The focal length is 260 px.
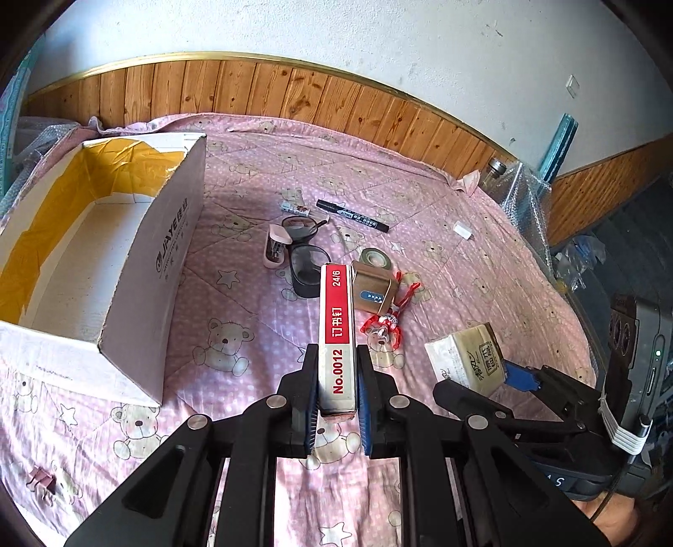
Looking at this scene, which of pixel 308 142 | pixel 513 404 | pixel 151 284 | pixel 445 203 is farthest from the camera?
pixel 445 203

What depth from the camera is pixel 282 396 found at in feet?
0.27

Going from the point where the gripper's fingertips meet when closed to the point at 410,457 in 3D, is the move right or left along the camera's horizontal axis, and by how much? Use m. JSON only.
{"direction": "right", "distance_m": 0.020}

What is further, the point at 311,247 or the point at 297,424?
the point at 311,247

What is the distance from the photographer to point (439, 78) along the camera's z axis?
512 mm

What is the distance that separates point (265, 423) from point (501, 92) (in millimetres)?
985

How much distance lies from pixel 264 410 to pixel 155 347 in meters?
0.16

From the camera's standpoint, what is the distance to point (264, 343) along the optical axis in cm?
24.8

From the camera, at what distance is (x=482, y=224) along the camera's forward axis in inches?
25.43

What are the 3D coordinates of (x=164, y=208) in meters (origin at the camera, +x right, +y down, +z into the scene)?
(-0.148, -0.066, 0.181)

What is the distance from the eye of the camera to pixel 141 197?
303mm

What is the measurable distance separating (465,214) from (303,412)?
0.73 metres

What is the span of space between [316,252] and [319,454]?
9.42 inches

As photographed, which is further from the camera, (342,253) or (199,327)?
(342,253)

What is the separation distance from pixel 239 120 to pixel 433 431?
0.70 m

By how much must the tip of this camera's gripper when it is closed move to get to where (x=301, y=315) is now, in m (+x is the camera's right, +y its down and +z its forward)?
(-0.038, -0.001, 0.153)

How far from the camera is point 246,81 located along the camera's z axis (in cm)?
45.2

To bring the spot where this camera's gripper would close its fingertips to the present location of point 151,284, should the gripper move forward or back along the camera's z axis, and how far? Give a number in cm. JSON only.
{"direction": "forward", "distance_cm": 3.6}

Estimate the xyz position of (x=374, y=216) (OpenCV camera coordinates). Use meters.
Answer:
(0.071, -0.127, 0.465)

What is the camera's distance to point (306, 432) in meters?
0.07

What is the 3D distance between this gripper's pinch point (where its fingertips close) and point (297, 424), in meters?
0.06

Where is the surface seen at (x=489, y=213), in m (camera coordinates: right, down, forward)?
(0.499, -0.234, 0.714)

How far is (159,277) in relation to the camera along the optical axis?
0.603 ft

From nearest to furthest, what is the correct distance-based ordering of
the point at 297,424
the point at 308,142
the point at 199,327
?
the point at 297,424 → the point at 199,327 → the point at 308,142

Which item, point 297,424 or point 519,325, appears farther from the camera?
point 519,325

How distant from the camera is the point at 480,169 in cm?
77.7

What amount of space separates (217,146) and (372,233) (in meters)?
0.39
